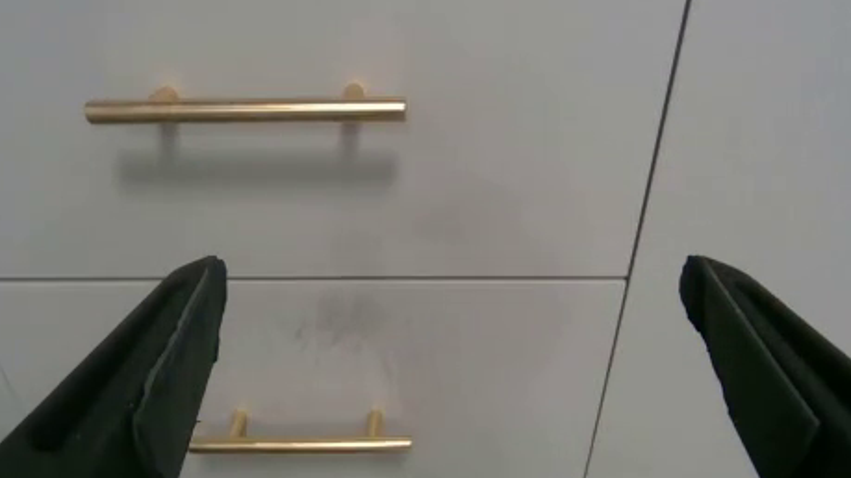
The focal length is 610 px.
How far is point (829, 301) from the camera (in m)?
0.386
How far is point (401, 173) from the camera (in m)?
0.325
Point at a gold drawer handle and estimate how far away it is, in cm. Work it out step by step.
Position in the image: (351, 108)
Edges: (86, 105), (405, 102)
Size in pixels = √((405 − 86)² + (105 − 102)²) = 319 px
Real size ≈ 15.1 cm
Distance from the camera = focal length × real size / size in pixels = 610 × 15.1 / 319 = 28.9 cm
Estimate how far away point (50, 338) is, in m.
0.390
